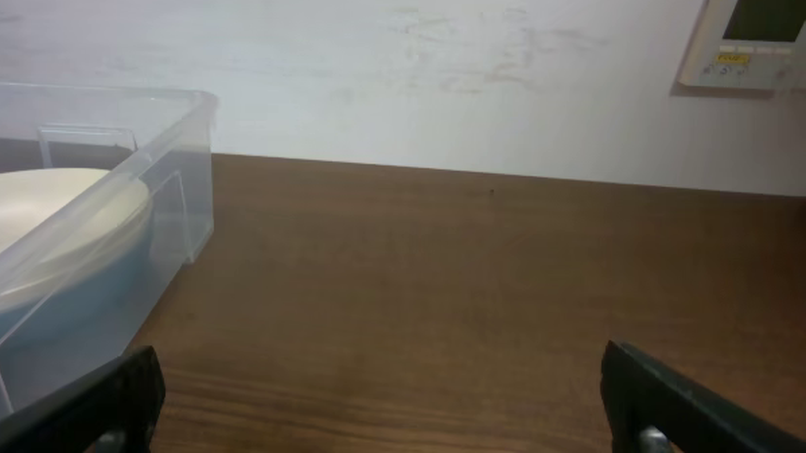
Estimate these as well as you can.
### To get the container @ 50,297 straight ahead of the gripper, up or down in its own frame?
Down

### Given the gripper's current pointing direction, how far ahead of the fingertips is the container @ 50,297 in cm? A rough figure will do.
11 cm

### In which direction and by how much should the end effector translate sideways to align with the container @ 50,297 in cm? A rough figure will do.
Left by 17 cm

